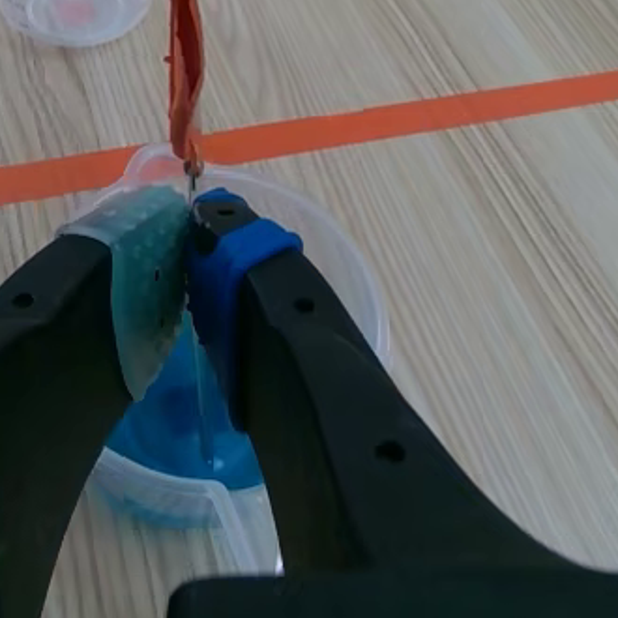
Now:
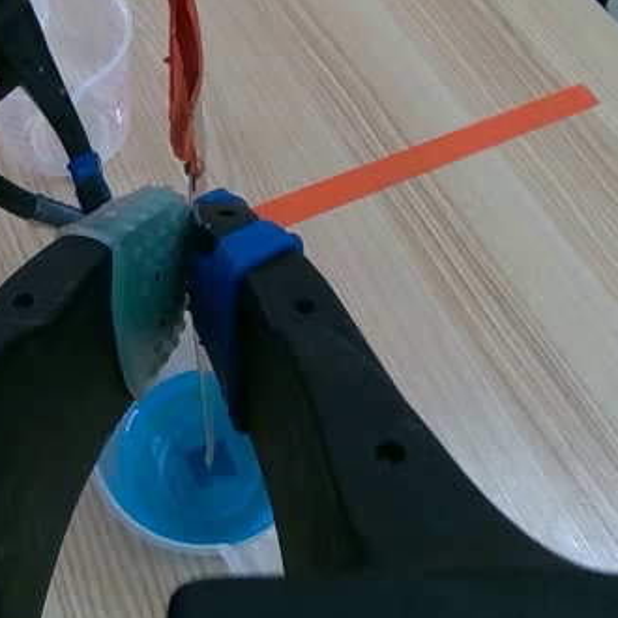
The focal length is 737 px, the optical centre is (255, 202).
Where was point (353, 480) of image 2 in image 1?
on the gripper
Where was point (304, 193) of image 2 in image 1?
[348, 117]
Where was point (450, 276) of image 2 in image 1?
[519, 236]
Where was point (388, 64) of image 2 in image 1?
[460, 4]
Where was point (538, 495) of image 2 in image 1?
out of view
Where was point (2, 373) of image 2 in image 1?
on the gripper
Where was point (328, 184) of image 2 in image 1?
[379, 112]
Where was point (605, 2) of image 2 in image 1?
out of view
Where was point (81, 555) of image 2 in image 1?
hidden
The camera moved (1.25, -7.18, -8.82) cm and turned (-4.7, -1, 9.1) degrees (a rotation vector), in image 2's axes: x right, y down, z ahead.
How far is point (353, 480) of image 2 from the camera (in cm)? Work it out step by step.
Same point in image 1: it moves with the camera, so can't triangulate
Depth by eye ≈ 6.3 cm
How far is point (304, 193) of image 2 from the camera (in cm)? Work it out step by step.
Same point in image 1: (348, 117)
Lens distortion: small
With the camera's turn undone = (348, 117) rotated by (4.7, 1, -9.1) degrees = (343, 40)
Disparity in y = 40 - 193 = -153 px
Pixels from centre = 40 - 202 = -162 px
Depth = (focal length · move down - pixels from centre · move ahead) / disparity = (737 · (-7.18) - (-162) · (-8.82)) / (-153) = (-5291.66 - 1428.84) / (-153) = -6720.5 / (-153) = 43.9 cm
